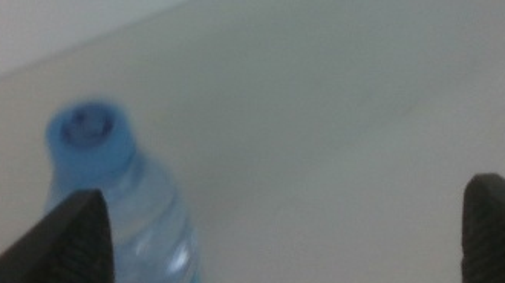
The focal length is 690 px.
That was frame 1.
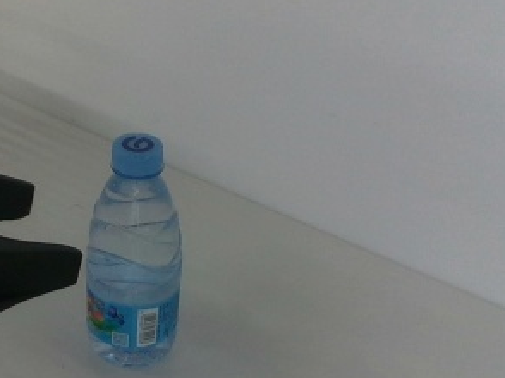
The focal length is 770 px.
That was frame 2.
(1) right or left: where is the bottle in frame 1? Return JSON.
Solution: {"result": "left"}
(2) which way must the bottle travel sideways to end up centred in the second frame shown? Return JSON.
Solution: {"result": "right"}
